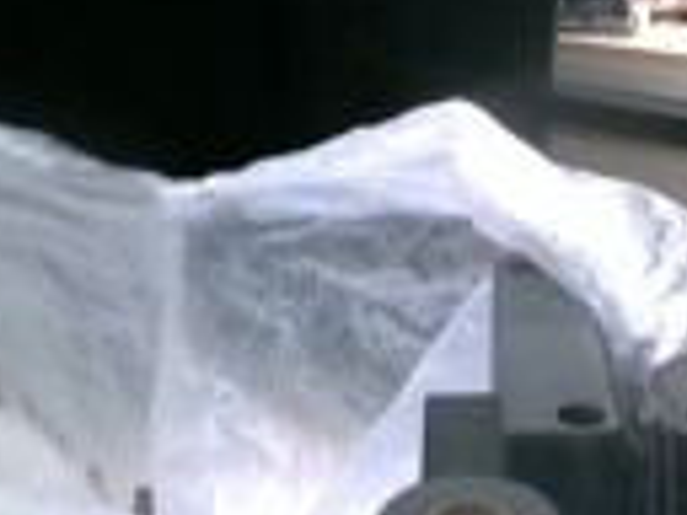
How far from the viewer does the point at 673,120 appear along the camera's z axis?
128.2 centimetres

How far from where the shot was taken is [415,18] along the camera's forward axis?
158.6 cm

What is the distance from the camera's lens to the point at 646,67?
1.739 meters

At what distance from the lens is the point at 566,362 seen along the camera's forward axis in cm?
9.5

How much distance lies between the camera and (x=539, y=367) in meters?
0.094

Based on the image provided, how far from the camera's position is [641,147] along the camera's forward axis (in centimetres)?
178.7
